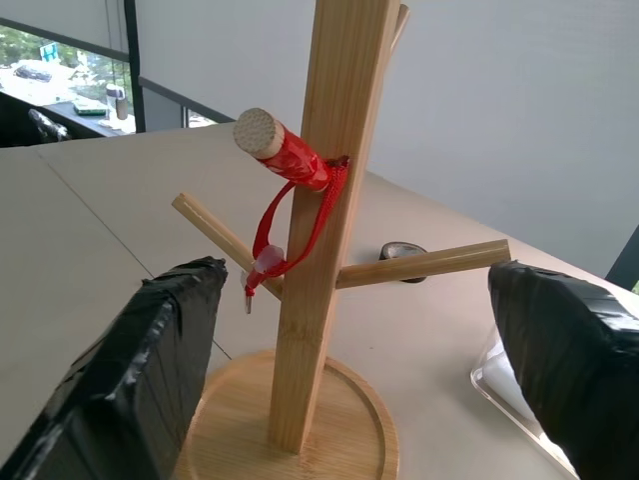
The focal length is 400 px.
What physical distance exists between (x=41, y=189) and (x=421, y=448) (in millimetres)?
489

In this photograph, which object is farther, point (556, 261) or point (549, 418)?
point (556, 261)

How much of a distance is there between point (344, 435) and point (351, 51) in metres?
0.206

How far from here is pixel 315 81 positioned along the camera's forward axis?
129mm

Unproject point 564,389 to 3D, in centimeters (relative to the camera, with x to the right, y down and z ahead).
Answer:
(4.5, 2.7, 7.0)

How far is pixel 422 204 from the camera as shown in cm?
58.7

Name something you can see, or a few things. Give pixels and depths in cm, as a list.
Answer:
- red keychain (297,217): 14.1 cm

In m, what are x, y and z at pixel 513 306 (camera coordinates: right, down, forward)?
(0.045, 0.015, 0.088)

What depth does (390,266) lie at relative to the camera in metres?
0.158

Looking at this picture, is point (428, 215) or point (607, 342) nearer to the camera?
point (607, 342)

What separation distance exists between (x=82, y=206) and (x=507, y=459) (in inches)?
18.36

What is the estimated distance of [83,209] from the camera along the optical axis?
1.430 feet

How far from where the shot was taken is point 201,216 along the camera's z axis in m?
0.170

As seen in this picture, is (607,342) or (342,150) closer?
(607,342)

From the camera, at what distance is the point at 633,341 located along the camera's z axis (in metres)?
0.061

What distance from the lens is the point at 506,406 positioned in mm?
280

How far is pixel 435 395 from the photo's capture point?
27.9 cm

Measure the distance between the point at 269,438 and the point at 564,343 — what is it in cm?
19.2
